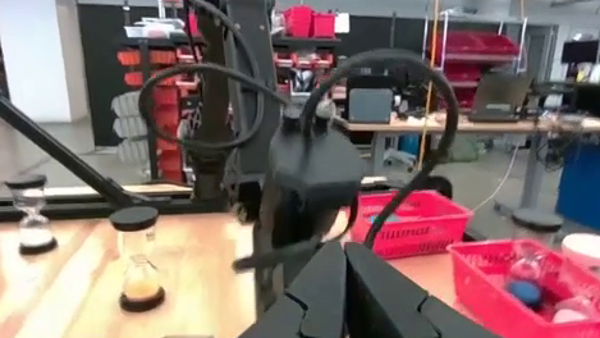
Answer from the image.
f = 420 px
As for pixel x=169, y=59 and pixel x=303, y=225, the farther away is pixel x=169, y=59.
Between pixel x=270, y=193 and pixel x=19, y=72, the nearer to the camera turns out to be pixel x=270, y=193.
The nearer to the camera, of pixel x=100, y=270 and pixel x=128, y=310, is pixel x=128, y=310.
The depth of pixel x=170, y=160 is 256.6 cm.
The 3D distance between pixel x=128, y=310 and pixel x=170, y=160 comes to 224.4 cm.
